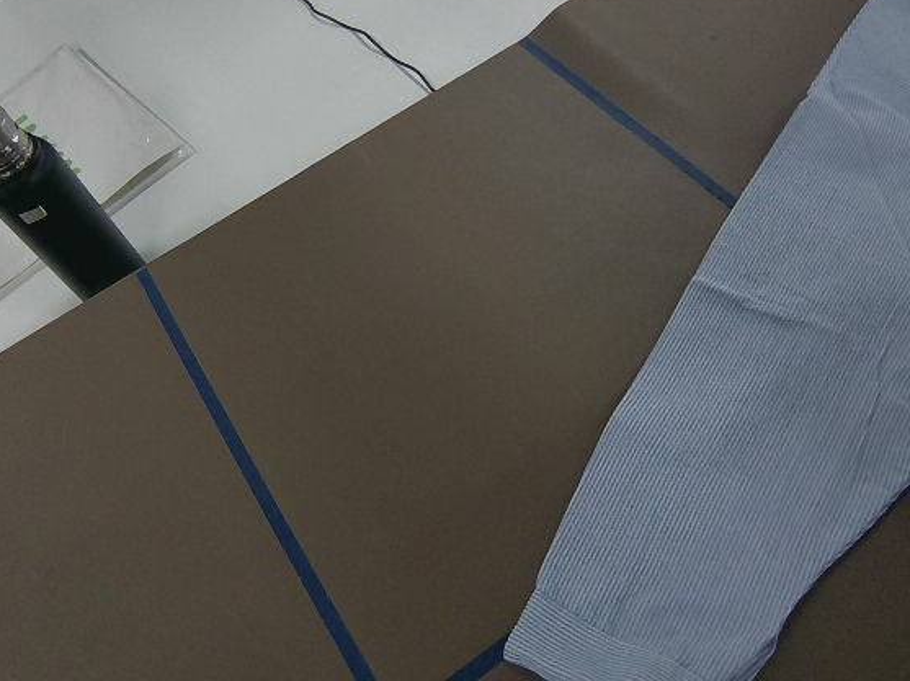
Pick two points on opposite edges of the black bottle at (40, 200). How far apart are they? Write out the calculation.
Real span: about 6.7 cm
Edges: (12, 229), (71, 170)
Span in pixels = sqrt((71 - 12)^2 + (229 - 170)^2) = 83 px
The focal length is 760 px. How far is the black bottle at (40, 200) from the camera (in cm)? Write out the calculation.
Distance from the camera = focal length * real span / span in pixels = 760 * 6.7 / 83 = 61.3 cm
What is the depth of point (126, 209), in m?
0.819
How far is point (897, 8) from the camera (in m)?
0.636
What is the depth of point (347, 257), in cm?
60.6
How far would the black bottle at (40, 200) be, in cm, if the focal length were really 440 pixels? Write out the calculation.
Distance from the camera = focal length * real span / span in pixels = 440 * 6.7 / 83 = 35.5 cm
